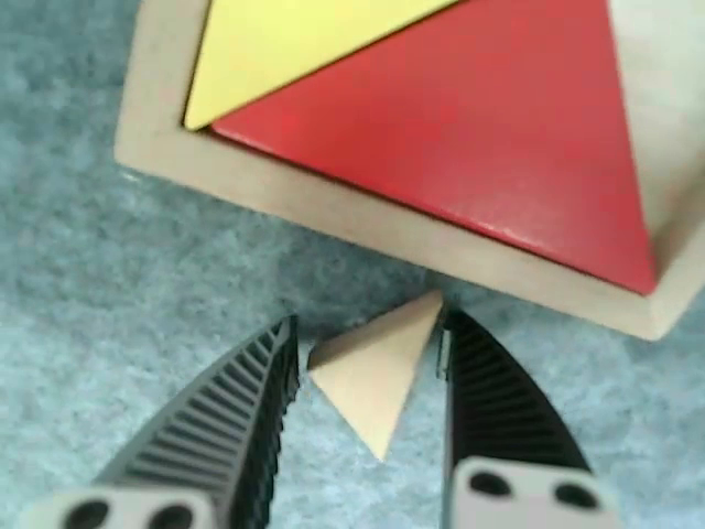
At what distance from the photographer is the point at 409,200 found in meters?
0.10

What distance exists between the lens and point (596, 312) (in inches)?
4.29

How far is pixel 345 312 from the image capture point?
4.96 inches

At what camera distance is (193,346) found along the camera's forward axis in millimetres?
128

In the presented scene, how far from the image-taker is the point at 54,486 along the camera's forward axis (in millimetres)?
151

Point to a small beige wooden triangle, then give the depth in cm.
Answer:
(372,375), 12.2 cm

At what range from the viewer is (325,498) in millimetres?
152

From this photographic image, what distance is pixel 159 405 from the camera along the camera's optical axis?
13.5cm

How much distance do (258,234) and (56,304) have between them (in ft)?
0.17

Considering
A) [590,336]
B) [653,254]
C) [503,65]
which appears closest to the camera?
[503,65]

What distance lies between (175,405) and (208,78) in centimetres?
5.9

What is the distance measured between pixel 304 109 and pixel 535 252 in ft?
0.18

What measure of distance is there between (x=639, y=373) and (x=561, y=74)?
8.6cm

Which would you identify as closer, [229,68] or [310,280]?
[229,68]

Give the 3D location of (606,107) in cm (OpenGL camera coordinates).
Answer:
(4.6, 2.7, -8.8)

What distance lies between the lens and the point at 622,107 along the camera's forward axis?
0.289 ft

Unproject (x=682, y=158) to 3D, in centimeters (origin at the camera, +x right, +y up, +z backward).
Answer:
(6.4, 2.0, -9.4)

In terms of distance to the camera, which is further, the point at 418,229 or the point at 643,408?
the point at 643,408
